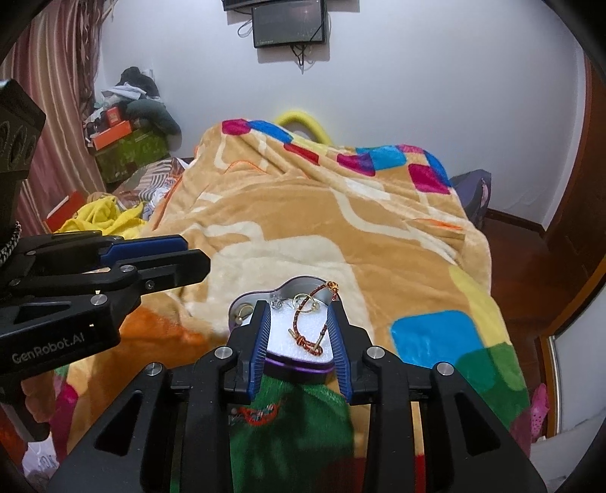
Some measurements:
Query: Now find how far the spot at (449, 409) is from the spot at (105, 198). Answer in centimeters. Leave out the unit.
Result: 82.0
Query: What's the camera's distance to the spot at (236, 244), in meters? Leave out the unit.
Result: 0.298
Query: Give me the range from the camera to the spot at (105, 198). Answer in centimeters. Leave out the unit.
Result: 52.9
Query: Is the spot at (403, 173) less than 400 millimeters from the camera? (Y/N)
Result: N
